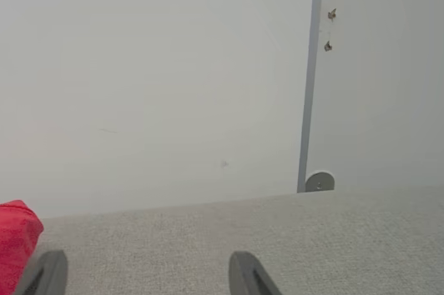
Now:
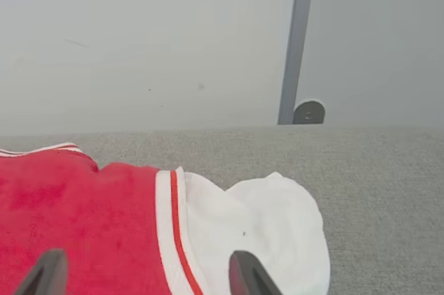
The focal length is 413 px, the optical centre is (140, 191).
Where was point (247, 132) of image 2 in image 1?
[296, 199]
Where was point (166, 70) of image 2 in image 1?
[190, 152]
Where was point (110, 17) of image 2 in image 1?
[138, 106]
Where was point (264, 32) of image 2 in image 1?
[278, 113]
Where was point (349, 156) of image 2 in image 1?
[400, 214]
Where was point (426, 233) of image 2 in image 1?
out of view
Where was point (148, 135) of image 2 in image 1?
[202, 208]
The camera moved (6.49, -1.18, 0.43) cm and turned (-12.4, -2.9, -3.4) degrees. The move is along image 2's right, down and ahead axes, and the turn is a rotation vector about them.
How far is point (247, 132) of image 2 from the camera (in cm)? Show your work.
In image 1: (296, 199)
Lens distortion: small
Without the rotation = (296, 199) rotated by (12.4, 2.9, 3.4) degrees = (325, 118)
Disparity in x = 325 − 247 = 78 px
Pixels from centre = 325 − 140 = 185 px
Depth = (focal length × move right − pixels from centre × move ahead) / disparity = (413 × 6.49 − 185 × 0.43) / 78 = (2680.37 − 79.55) / 78 = 2600.82 / 78 = 33.3 cm
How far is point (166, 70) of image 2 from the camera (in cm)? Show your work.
In image 1: (190, 152)
Lens distortion: small
Without the rotation = (190, 152) rotated by (12.4, 2.9, 3.4) degrees = (219, 62)
Disparity in x = 219 − 166 = 53 px
Pixels from centre = 219 − 140 = 79 px
Depth = (focal length × move right − pixels from centre × move ahead) / disparity = (413 × 6.49 − 79 × 0.43) / 53 = (2680.37 − 33.97) / 53 = 2646.4 / 53 = 49.9 cm
